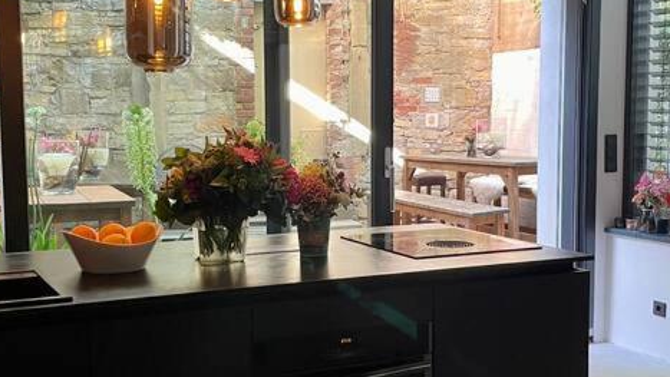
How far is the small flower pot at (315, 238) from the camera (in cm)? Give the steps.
Edge pixels: (314, 217), (314, 259)
Actual span ~ 13.5 cm
Span in pixels = 259 - 217 = 42 px
Focal length ~ 950 px
Distance from the camera = focal length * actual span / span in pixels = 950 * 13.5 / 42 = 305.4 cm
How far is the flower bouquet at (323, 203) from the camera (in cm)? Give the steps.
Edge pixels: (342, 171), (300, 257)
Actual span ~ 30.7 cm
Span in pixels = sqrt((342 - 300)**2 + (257 - 171)**2) = 96 px
Distance from the camera = focal length * actual span / span in pixels = 950 * 30.7 / 96 = 303.8 cm
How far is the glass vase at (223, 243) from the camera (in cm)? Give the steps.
Edge pixels: (193, 238), (247, 238)
Actual span ~ 16.7 cm
Span in pixels = 247 - 193 = 54 px
Distance from the camera = focal length * actual span / span in pixels = 950 * 16.7 / 54 = 293.8 cm
